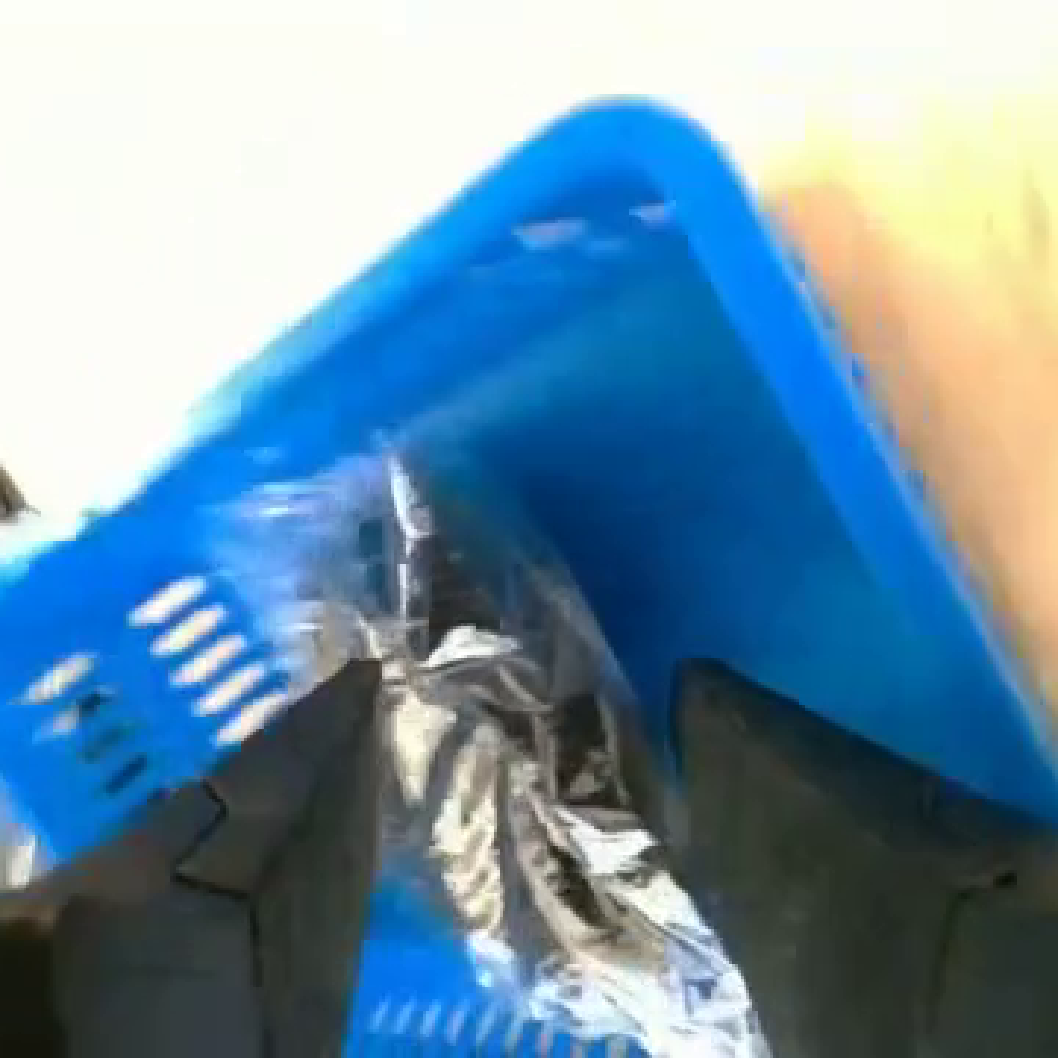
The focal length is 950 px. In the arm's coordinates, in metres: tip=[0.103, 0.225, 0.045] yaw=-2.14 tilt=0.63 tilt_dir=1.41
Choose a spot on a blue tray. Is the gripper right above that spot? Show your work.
Blue tray: pixel (724, 380)
Going straight down, the gripper lands at: (685, 504)
Error right in the image: about 0.003 m
Error up in the image: about 0.021 m
Image right, in the arm's axes = (cos(yaw), sin(yaw)) = (cos(-2.14), sin(-2.14)) = (-0.539, -0.842)
Image up, in the arm's axes = (-sin(yaw), cos(yaw)) = (0.842, -0.539)
Move = error right * image right + error up * image up = 0.003 * (-0.539, -0.842) + 0.021 * (0.842, -0.539) = (0.016, -0.014) m
New position = tip + move = (0.103, 0.225) + (0.016, -0.014) = (0.119, 0.211) m
Length of the move = sqrt(0.016^2 + (-0.014)^2) = 0.021 m
Lined up (within 0.02 m)? 0.021 >= 0.02, so no
